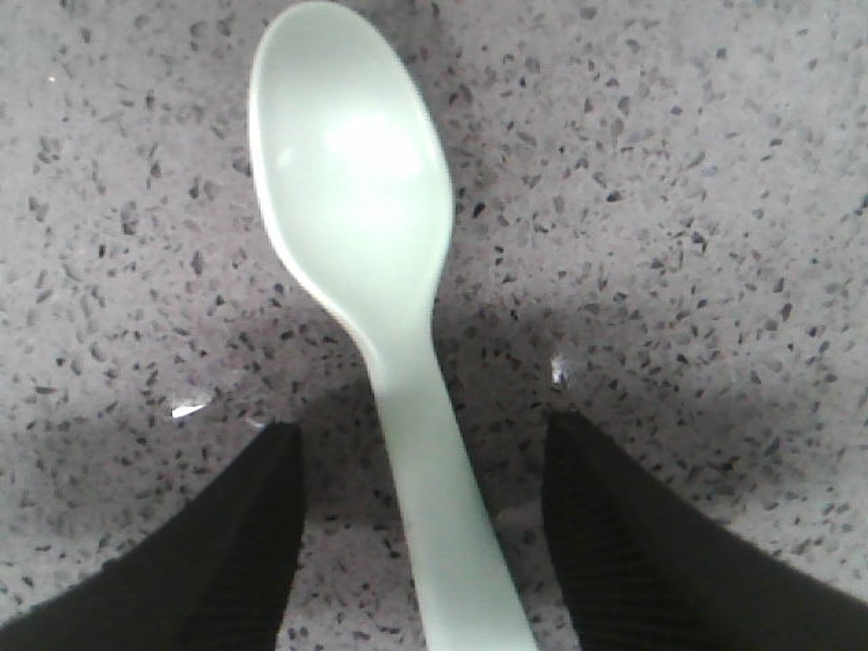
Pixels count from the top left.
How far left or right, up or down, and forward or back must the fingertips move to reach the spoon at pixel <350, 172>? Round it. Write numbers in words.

one centimetre left / five centimetres up / one centimetre forward

